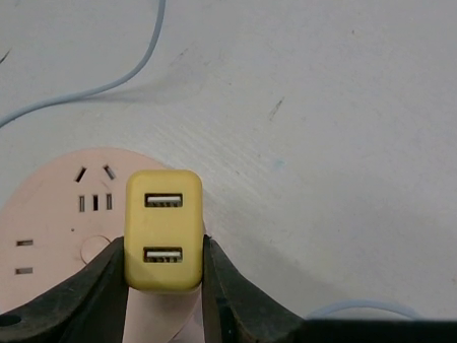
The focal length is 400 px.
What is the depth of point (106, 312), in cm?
8.3
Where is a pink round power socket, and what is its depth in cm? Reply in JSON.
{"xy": [61, 217], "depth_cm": 18.3}
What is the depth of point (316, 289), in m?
0.198
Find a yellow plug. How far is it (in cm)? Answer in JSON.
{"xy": [162, 243], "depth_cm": 12.7}
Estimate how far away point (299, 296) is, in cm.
19.7
